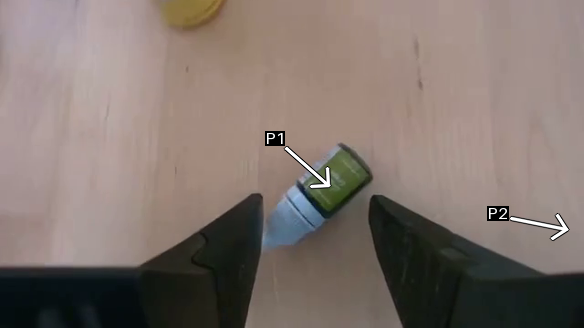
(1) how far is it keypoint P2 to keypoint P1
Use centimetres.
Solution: 8.9 cm.
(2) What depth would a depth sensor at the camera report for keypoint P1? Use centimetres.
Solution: 9.8 cm.
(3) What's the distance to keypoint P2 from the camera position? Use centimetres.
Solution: 10.6 cm.
